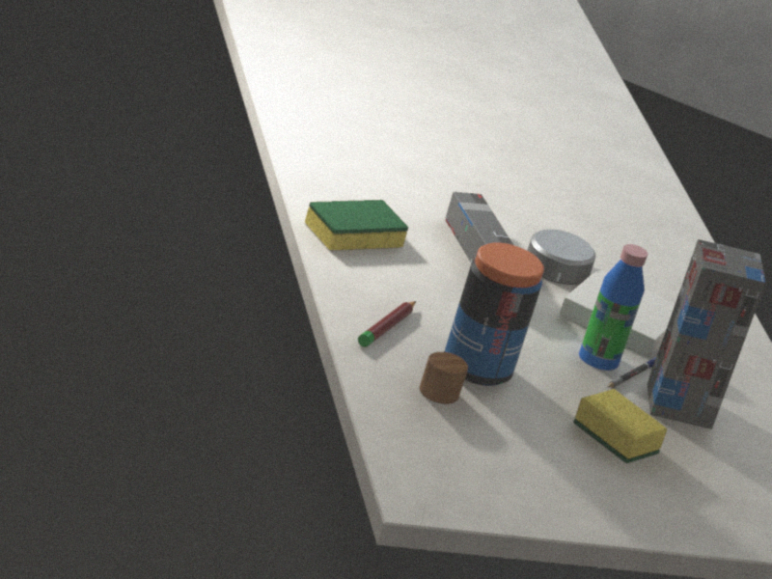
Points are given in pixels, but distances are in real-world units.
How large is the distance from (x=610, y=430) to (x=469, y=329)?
7.74 inches

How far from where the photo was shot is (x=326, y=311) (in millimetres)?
3158

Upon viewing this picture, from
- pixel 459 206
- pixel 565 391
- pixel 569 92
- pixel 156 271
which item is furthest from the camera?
pixel 156 271

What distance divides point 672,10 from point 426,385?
315.9 cm

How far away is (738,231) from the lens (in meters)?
5.604

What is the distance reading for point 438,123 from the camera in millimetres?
3696

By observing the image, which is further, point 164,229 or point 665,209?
point 164,229

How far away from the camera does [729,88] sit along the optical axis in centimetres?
606.9

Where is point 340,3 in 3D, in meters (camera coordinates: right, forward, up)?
(-0.067, 3.974, 0.421)

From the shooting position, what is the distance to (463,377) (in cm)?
303.4

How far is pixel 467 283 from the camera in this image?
3066 mm

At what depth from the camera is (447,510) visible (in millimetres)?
2849

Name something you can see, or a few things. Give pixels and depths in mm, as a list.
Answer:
- pen [631, 373]: 3198 mm
- sponge [620, 426]: 3026 mm

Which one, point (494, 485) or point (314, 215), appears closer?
point (494, 485)

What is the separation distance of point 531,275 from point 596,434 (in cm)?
19.5

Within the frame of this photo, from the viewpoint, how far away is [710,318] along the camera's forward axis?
3075 millimetres

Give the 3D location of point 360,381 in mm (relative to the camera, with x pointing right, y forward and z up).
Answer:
(-29, 3037, -104)

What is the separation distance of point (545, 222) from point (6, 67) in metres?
2.153
